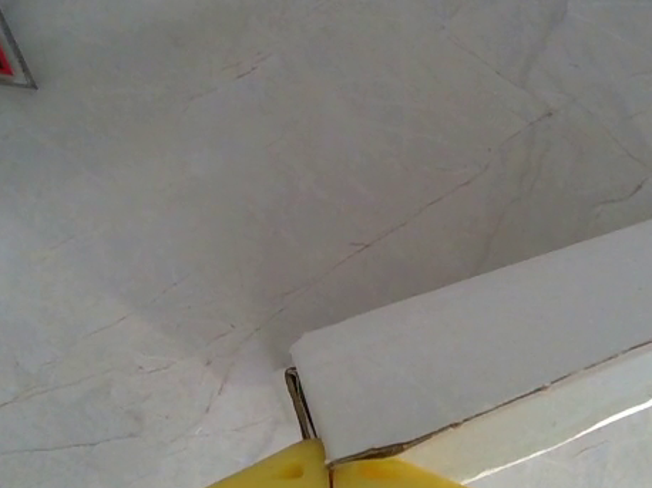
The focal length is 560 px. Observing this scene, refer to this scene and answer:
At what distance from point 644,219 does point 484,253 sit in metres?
0.078

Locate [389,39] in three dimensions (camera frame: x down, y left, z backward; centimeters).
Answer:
(-8.0, -2.5, -22.1)

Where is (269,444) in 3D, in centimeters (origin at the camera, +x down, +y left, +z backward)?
(8.0, 2.2, -21.9)

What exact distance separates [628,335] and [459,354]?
0.032 meters

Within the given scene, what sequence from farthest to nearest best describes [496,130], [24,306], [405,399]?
[496,130], [24,306], [405,399]

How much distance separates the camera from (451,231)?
9.04 inches

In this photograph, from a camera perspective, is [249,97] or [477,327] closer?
[477,327]

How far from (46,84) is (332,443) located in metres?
0.173

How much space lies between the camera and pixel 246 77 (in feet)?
0.693

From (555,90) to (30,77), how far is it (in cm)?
20.3

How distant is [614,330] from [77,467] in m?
0.190

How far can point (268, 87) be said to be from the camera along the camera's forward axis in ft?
0.698

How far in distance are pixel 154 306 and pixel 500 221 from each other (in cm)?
14.3

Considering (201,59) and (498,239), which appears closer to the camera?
(201,59)

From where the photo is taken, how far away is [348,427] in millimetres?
90

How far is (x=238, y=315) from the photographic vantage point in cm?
21.4

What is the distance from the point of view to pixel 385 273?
0.225m

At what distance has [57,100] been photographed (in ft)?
0.652

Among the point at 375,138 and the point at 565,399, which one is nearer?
the point at 565,399

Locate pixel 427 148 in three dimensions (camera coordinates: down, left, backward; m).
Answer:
(-0.038, -0.041, -0.226)

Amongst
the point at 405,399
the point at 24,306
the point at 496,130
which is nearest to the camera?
the point at 405,399

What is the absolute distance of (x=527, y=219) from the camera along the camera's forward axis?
236 mm

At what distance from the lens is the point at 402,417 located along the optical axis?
3.64 inches
